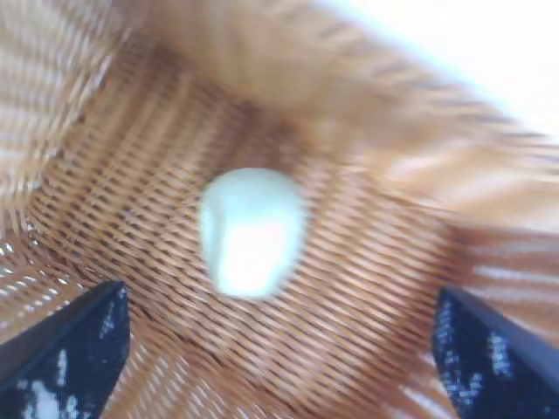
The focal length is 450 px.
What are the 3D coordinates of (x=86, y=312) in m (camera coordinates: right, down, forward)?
(-0.042, 0.024, 0.098)

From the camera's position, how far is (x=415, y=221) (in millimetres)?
219

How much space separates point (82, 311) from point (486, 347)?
87mm

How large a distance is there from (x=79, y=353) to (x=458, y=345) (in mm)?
86

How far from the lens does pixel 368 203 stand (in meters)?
0.220

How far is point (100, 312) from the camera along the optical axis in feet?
0.338

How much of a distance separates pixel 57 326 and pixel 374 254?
155mm

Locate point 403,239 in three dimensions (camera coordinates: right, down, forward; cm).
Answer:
(5.9, 1.9, 21.9)

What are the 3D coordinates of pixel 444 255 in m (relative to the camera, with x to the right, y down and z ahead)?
(0.078, 0.027, 0.218)

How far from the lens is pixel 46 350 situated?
83 millimetres

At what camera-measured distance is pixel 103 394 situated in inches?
4.21

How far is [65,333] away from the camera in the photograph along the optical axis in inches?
3.50

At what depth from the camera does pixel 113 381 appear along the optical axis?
0.367ft

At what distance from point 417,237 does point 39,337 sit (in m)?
0.173

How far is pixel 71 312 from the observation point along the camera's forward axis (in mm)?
98

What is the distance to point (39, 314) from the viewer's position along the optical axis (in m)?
0.197
